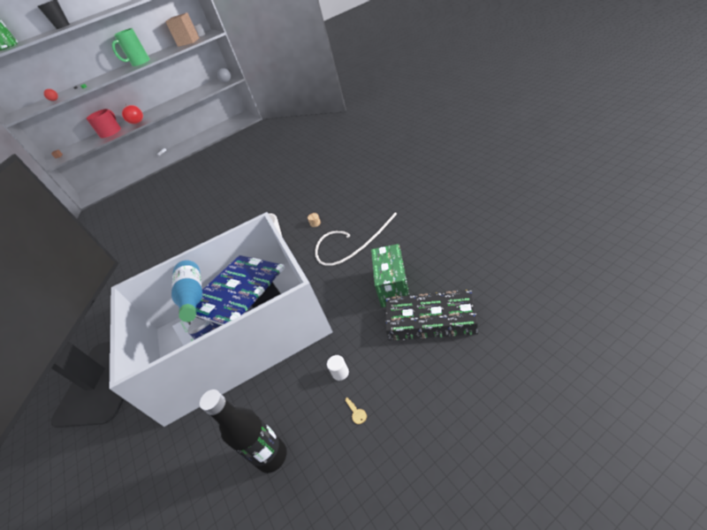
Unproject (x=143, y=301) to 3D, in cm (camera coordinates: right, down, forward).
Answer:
(-51.6, 9.0, 94.4)

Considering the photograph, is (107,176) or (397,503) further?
(107,176)

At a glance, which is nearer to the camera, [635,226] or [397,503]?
[397,503]

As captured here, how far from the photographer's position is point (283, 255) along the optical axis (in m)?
1.05

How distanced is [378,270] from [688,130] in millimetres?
977

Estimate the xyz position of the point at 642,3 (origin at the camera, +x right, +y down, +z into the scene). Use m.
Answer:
(1.321, -1.196, 1.754)

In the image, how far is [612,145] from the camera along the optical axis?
1.10 m

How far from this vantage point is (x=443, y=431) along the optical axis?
26.19 inches

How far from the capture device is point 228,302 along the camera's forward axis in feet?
2.70

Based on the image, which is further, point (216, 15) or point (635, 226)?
point (216, 15)

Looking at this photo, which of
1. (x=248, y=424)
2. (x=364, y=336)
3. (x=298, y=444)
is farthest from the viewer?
(x=364, y=336)

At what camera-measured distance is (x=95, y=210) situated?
5.217ft

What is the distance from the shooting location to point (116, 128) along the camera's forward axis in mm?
1606

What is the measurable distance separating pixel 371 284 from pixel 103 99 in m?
1.50

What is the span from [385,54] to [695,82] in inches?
54.36

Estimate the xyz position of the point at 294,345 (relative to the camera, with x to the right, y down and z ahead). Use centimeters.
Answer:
(-12.8, 17.6, 83.9)

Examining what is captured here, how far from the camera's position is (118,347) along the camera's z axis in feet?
2.53

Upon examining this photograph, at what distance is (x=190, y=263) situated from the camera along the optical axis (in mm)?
903

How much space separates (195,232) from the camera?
1.29m

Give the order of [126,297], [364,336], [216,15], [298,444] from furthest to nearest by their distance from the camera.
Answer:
[216,15]
[126,297]
[364,336]
[298,444]

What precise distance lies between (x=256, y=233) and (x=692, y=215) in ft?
3.32

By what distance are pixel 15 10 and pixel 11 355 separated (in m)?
1.36

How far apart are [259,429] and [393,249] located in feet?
1.57
